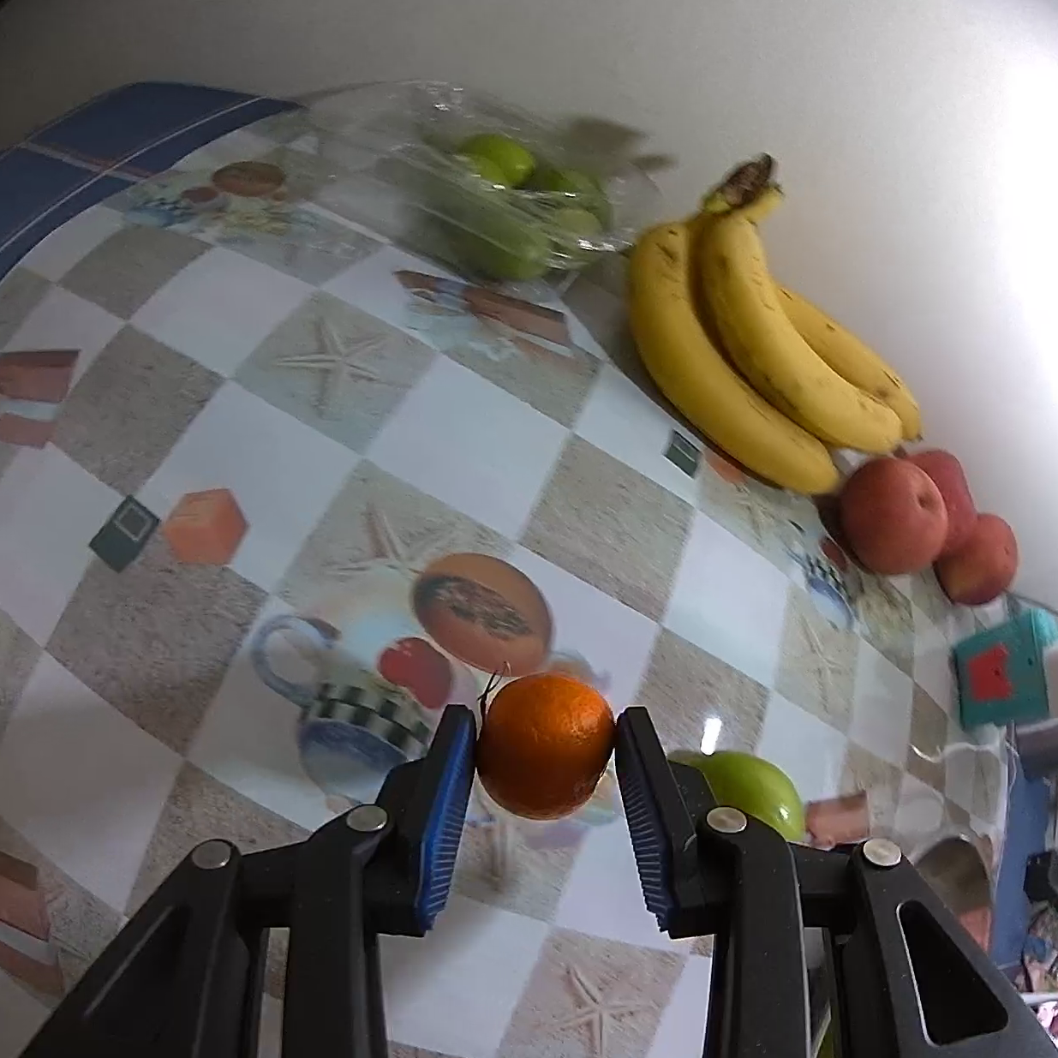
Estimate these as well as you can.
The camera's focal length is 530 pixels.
1. Would 'it's to the left of the orange seen at <546, 733>' be a correct hint for locating the green fruit seen at <742, 780> in this photo?
no
2. After img = np.fliplr(img), which side of the green fruit seen at <742, 780> is the orange seen at <546, 733> on, right or left?
right
3. Would it be correct to say the green fruit seen at <742, 780> sits farther from the lens than the orange seen at <546, 733>?
yes
